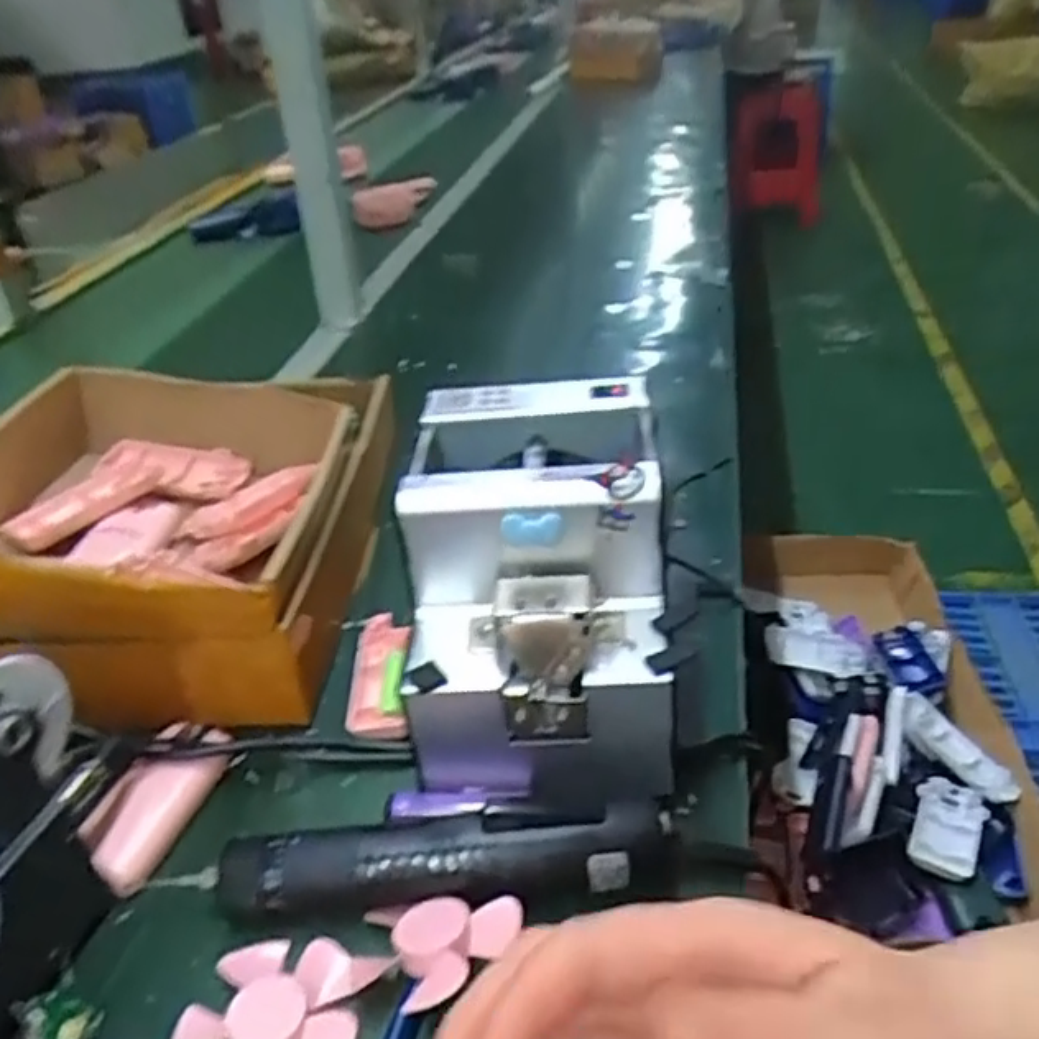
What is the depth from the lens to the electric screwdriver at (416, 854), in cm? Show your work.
Edge pixels: (215, 874), (674, 844)
True size across the view ≈ 20.6 cm
Apparent size = √((674 − 215)² + (874 − 844)²) = 460 px
Focal length ≈ 930 px
Distance = focal length × true size / apparent size = 930 × 20.6 / 460 = 41.6 cm
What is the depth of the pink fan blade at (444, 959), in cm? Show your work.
Edge pixels: (391, 930), (521, 930)
True size across the view ≈ 5.5 cm
Apparent size = 521 − 391 = 130 px
Distance = focal length × true size / apparent size = 930 × 5.5 / 130 = 39.3 cm
